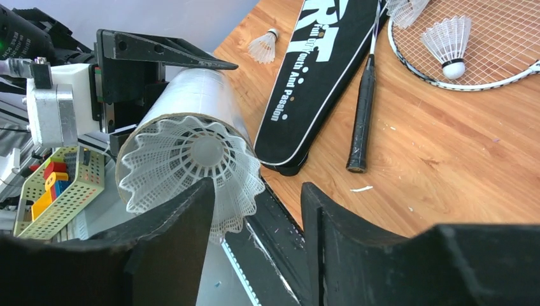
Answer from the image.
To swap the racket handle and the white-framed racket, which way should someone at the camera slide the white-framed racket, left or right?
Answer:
left
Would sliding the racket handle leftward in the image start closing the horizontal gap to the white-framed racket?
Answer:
no
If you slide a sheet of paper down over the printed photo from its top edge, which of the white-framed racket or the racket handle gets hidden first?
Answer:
the white-framed racket
